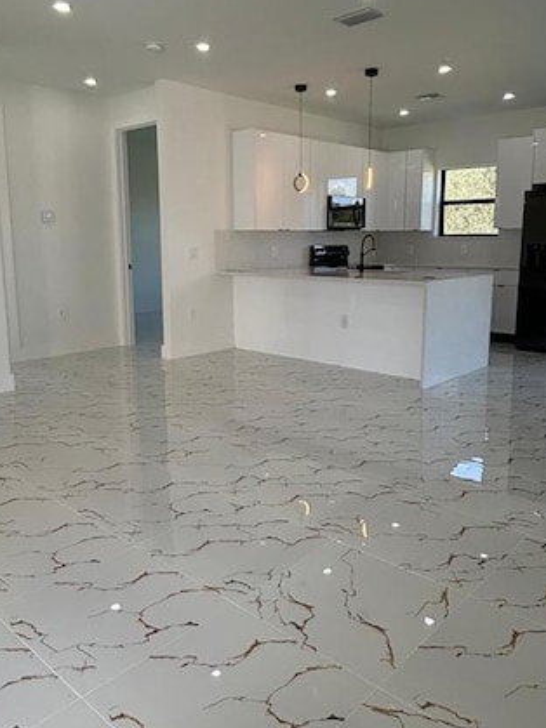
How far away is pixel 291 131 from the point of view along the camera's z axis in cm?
731

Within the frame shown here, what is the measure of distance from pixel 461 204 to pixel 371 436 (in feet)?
16.9

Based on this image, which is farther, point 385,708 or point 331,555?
point 331,555

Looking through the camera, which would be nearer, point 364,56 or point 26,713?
point 26,713

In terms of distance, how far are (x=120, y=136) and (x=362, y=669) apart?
20.3ft

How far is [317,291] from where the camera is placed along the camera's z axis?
599 cm

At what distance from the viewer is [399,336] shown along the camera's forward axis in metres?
5.38

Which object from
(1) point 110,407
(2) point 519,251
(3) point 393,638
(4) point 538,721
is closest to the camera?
(4) point 538,721

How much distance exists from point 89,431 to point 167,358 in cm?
227

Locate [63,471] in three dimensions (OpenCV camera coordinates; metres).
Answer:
(-1.16, 0.58, 3.39)

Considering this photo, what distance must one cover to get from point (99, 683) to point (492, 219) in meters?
7.28

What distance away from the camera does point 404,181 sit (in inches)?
313

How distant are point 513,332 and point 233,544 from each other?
233 inches

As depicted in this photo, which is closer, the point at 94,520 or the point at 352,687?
the point at 352,687

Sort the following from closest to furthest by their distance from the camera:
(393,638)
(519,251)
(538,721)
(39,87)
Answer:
(538,721)
(393,638)
(39,87)
(519,251)

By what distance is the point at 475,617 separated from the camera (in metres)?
2.12

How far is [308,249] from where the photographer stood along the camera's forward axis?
310 inches

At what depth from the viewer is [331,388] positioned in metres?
5.17

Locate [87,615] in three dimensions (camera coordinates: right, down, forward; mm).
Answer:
(-640, 860, 2138)

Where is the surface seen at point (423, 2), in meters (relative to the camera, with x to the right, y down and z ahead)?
(0.99, -2.41, 3.89)

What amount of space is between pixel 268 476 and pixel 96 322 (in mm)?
4275

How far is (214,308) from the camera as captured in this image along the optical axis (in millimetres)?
6720

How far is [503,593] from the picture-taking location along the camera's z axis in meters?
2.26
